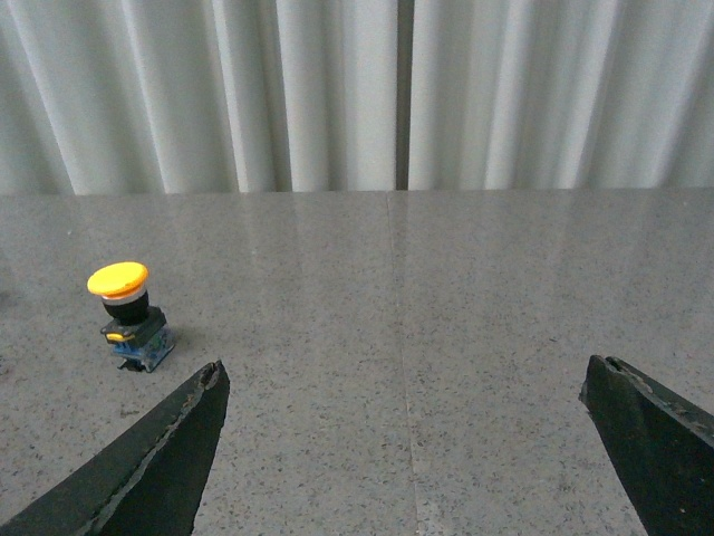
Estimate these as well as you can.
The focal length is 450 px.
### Estimate how far from the lens the spot at pixel (395, 276) is. Report lengths in meters. No need to be exact. Leave out the unit.
0.45

### Give the depth of the spot at pixel (148, 313) relative to the camera. Report lengths in meters. No need to be exact. Leave out the unit.
0.32

### Quick one: depth of the spot at pixel (664, 18), in meters? No need to be exact. Leave out the unit.
0.58

### i need the depth for the spot at pixel (519, 112)
Report lengths in meters. No need to be exact. Leave out the unit.
0.63

### quick check: the spot at pixel (510, 459) or the spot at pixel (192, 315) closer to cam?
spot at pixel (510, 459)

### Where along the depth axis is the spot at pixel (692, 457), counting from the camera, in meters? No need to be exact. Leave out the unit.
0.07

### Measure the straight-line distance from the spot at pixel (692, 457) to the spot at pixel (192, 315). Report lengths in meters. No need to be exact. Leave out the unit.
0.38

### Tell me how far it is between the spot at pixel (148, 313) and the spot at pixel (395, 276). Report lengths in meters. No need to be exact. Leave out the unit.
0.23

